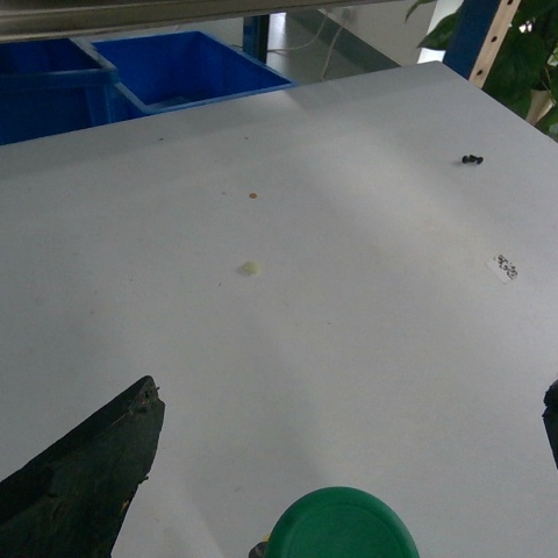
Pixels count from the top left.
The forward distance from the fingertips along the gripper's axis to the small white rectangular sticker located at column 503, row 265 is 25.3 centimeters.
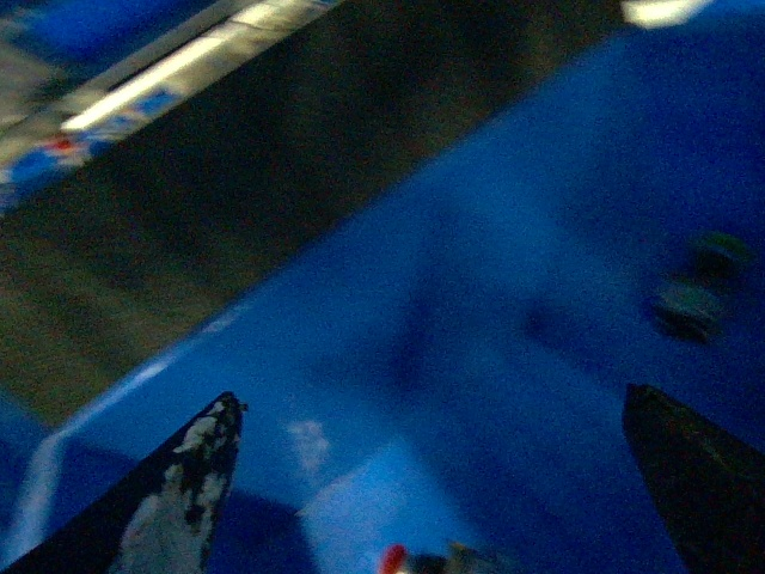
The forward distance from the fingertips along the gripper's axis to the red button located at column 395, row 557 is 8.2 centimeters.
